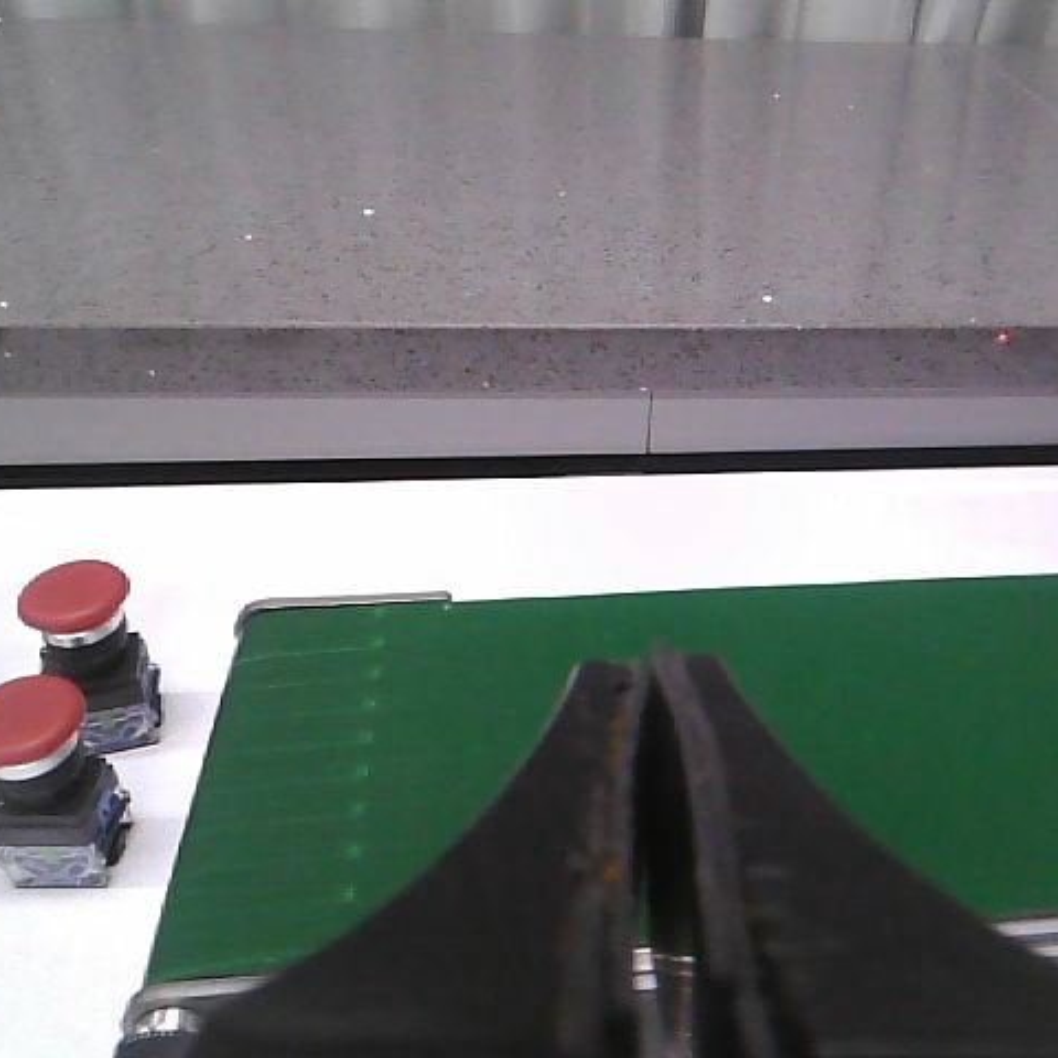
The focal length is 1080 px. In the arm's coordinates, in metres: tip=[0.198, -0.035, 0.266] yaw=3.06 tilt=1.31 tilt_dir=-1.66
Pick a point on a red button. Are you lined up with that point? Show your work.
Red button: pixel (73, 596)
Where the gripper would land if it went straight down: below the picture
Error right in the picture ≈ -0.200 m
Error up in the picture ≈ 0.233 m
Picture right, in the arm's axes = (cos(yaw), sin(yaw)) = (cos(3.06), sin(3.06)) = (-0.997, 0.082)
Picture up, in the arm's axes = (-sin(yaw), cos(yaw)) = (-0.082, -0.997)
Move = error right · picture right + error up · picture up = -0.200 · (-0.997, 0.082) + 0.233 · (-0.082, -0.997) = (0.180, -0.249) m
Goal = tip + move = (0.198, -0.035) + (0.180, -0.249) = (0.378, -0.284) m
Distance to move = √(0.180² + (-0.249)²) = 0.307 m
Lined up (within 0.02 m)? 0.307 ≥ 0.02, so no
